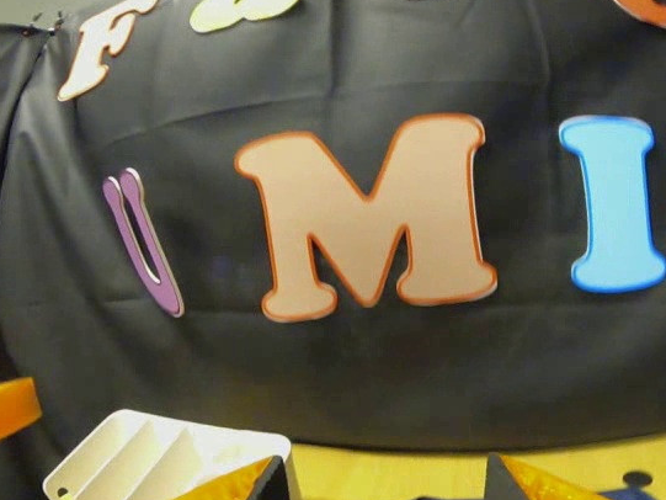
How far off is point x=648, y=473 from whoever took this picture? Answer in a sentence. Relative to the camera, point x=648, y=473 sits at a depth of 41.8 cm.
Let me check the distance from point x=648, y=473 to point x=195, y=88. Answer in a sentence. The estimated distance from point x=195, y=88 to point x=648, y=473 is 115.6 cm.
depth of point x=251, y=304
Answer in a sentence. Relative to the camera, point x=251, y=304 sits at a depth of 67.9 cm.
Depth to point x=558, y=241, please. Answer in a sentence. Point x=558, y=241 sits 51.9 cm from the camera.
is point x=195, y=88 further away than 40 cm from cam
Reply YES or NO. YES.
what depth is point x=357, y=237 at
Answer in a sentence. Point x=357, y=237 appears at a camera distance of 59.2 cm.
